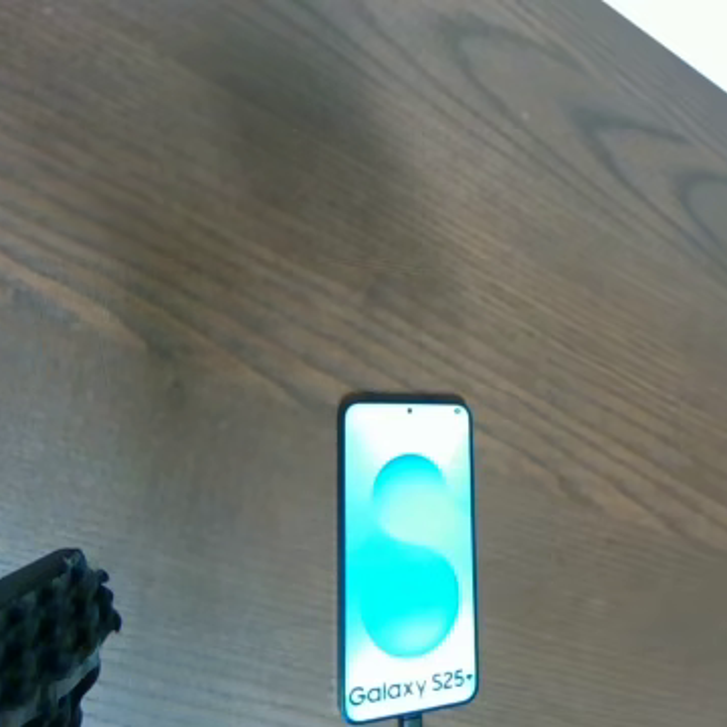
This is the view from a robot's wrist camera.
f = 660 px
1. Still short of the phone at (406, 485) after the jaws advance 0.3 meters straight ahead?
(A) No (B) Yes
A
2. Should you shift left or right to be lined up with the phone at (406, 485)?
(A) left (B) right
A
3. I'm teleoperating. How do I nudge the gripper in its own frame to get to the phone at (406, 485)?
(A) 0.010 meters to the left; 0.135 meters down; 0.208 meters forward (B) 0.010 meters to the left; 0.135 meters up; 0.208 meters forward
A
